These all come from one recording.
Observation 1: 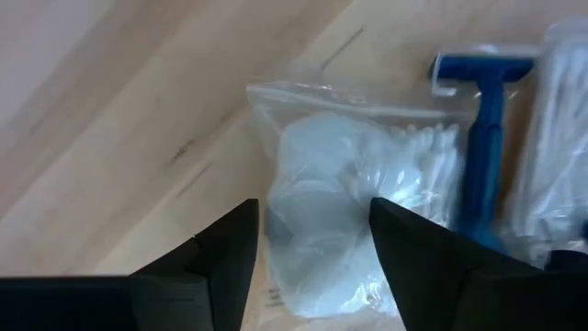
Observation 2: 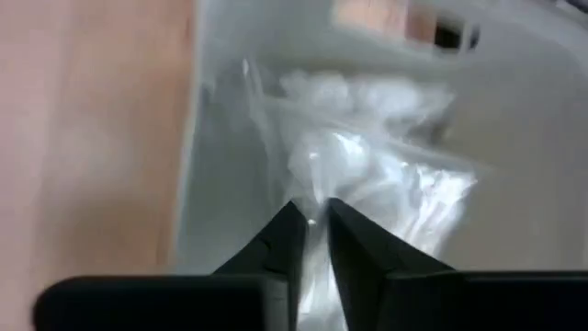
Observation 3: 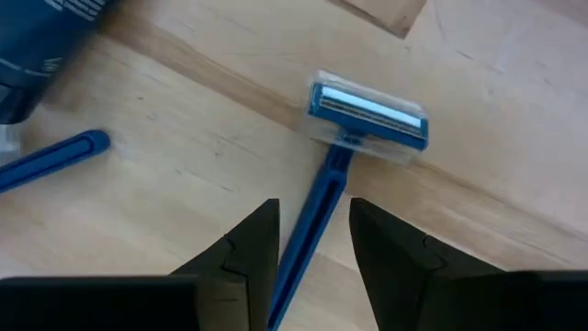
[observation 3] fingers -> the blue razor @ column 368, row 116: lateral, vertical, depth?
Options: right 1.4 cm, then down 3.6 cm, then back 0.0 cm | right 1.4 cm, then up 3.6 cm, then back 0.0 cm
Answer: right 1.4 cm, then up 3.6 cm, then back 0.0 cm
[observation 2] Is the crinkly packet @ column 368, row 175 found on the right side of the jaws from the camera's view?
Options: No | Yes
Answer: Yes
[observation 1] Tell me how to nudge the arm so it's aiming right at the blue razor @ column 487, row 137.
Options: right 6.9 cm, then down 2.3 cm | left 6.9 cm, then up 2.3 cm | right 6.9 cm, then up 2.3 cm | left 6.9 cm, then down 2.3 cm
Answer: right 6.9 cm, then up 2.3 cm
